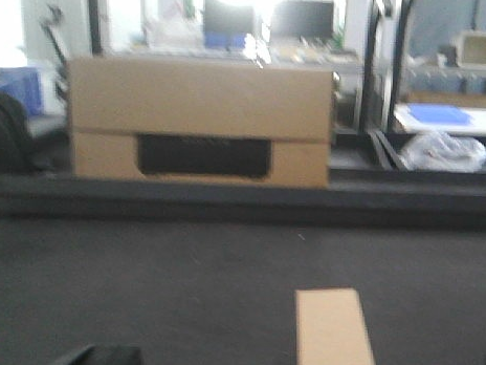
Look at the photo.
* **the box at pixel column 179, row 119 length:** 0.45 metres.
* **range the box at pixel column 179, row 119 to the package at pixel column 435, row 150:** 0.96 metres.
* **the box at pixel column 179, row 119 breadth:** 0.21 metres.
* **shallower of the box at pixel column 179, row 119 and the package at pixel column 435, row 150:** The box.
